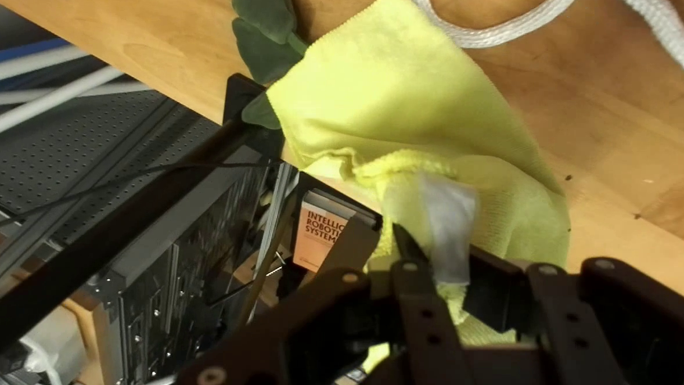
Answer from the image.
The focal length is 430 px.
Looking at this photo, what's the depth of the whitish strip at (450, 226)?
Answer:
146 millimeters
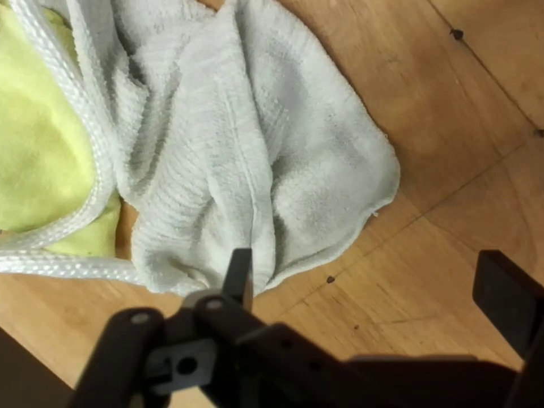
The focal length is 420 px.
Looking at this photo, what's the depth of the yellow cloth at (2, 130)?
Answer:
256 millimeters
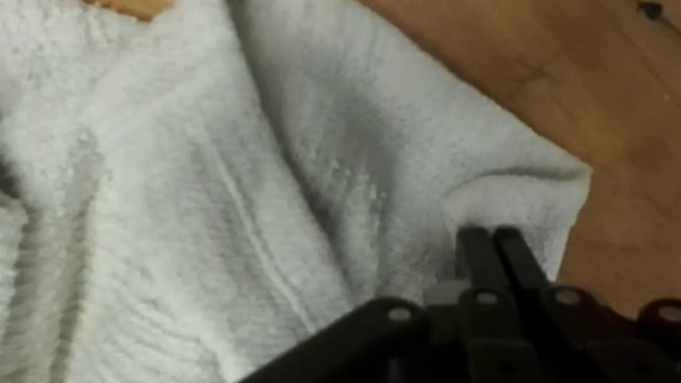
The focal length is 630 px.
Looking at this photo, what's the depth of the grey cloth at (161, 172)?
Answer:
159 millimeters
